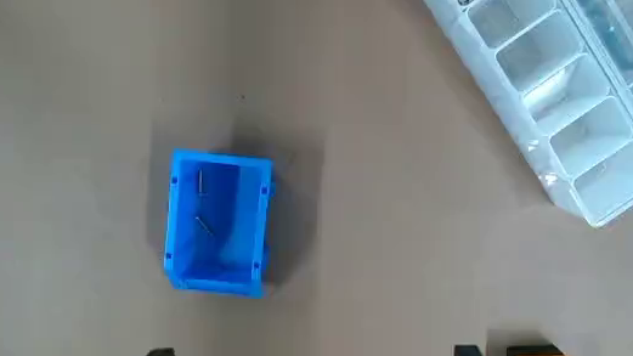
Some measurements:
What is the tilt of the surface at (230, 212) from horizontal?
Roughly 0 degrees
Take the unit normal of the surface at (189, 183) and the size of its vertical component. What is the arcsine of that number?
Roughly 6 degrees
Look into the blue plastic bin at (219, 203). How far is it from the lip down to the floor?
Roughly 0.08 m
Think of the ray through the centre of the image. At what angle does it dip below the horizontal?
Roughly 84 degrees
